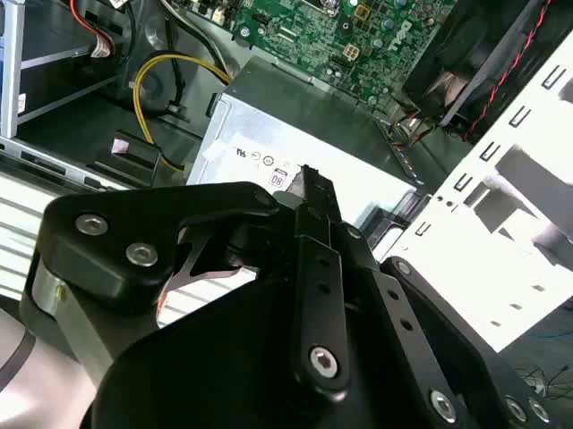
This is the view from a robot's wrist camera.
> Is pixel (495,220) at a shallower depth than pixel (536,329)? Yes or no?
Yes
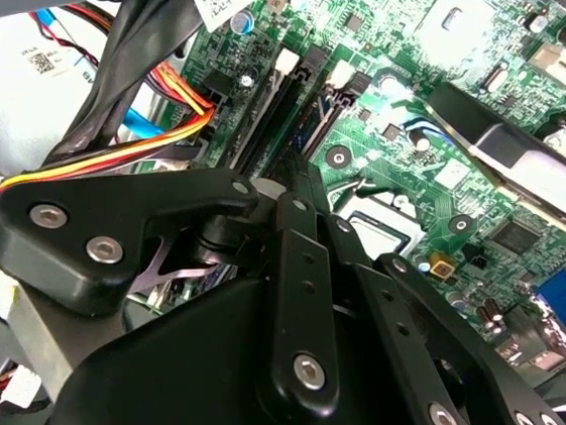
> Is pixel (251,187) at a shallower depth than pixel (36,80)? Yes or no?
Yes
